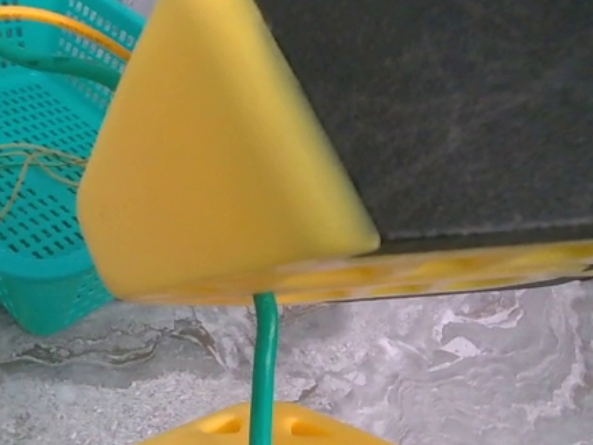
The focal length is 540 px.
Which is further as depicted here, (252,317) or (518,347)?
(518,347)

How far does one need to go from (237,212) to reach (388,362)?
0.378m

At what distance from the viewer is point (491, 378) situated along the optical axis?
0.430 meters

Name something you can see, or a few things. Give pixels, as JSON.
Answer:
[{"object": "single green strand", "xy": [263, 368]}]

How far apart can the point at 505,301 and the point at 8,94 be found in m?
0.512

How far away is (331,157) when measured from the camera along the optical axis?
0.154 feet

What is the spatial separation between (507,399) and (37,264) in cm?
35.5

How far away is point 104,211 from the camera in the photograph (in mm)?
64

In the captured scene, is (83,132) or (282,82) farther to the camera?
(83,132)

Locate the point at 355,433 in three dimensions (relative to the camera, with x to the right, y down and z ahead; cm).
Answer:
(0.9, 3.1, 7.8)

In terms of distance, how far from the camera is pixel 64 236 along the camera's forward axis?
38.8 cm

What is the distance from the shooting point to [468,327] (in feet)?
1.536

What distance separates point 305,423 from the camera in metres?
0.081

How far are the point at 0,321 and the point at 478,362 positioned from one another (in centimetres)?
35.6

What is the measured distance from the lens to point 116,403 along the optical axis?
30.9 cm

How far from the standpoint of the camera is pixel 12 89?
506mm

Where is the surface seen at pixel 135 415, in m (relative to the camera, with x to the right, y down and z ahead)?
(-0.096, 0.115, 0.307)

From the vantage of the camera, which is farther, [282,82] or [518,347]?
[518,347]
